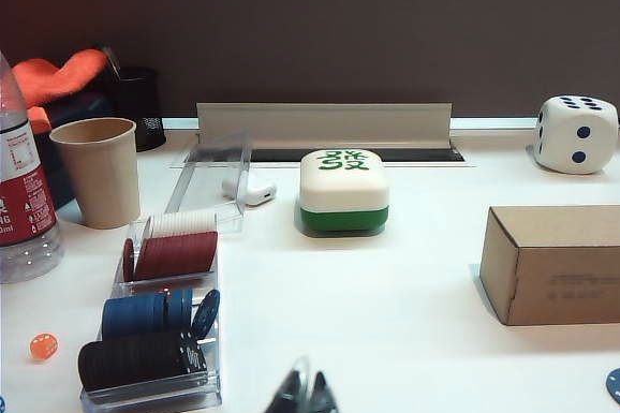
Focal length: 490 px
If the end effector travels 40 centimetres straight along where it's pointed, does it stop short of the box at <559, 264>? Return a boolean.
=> false
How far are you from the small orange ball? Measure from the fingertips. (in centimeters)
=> approx. 31.2 centimetres
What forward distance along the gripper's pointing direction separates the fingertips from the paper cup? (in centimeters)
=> approx. 34.6 centimetres
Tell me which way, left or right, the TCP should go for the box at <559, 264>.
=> right
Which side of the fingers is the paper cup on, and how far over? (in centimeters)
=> left 22.7 centimetres
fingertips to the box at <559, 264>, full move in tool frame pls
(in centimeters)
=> right 15.1 centimetres, down 12.7 centimetres, forward 21.2 centimetres
